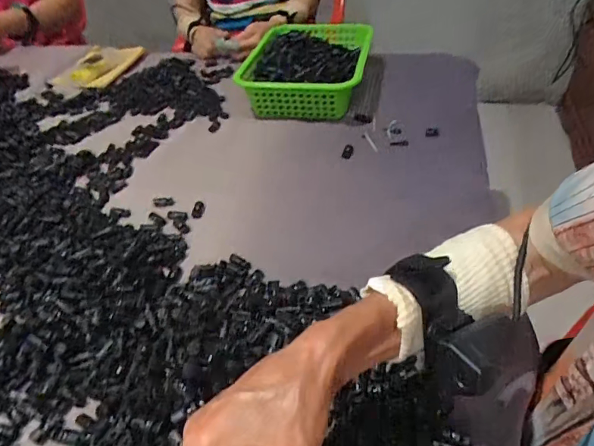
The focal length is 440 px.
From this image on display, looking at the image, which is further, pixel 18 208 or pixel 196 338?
pixel 18 208

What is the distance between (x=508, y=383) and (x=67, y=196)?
0.599 m

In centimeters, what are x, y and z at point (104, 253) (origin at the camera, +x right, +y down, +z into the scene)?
(-22.5, 3.6, 51.5)

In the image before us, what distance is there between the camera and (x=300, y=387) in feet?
0.735

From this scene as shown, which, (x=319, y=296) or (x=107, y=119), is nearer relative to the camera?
(x=319, y=296)

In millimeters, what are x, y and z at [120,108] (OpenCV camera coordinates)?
(-338, -219, 842)

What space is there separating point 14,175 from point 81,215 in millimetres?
205

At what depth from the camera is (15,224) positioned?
0.581m

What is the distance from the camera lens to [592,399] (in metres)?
0.287

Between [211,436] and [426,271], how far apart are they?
6.61 inches

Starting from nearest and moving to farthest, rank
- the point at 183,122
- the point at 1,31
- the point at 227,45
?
1. the point at 183,122
2. the point at 227,45
3. the point at 1,31

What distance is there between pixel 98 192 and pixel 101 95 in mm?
358

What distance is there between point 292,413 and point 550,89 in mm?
1853

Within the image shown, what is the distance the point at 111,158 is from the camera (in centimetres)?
73.3

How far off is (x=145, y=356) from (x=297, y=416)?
9.08 inches

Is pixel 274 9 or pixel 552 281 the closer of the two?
pixel 552 281

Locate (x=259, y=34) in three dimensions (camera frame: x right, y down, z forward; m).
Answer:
(-0.083, -0.415, 0.968)

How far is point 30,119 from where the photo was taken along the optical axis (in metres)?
0.855

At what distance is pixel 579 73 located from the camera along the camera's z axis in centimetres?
161.6

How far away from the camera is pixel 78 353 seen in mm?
431

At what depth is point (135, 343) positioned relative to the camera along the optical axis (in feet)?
1.368

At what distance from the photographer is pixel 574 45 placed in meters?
1.563

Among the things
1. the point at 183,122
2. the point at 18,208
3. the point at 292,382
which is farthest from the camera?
the point at 183,122
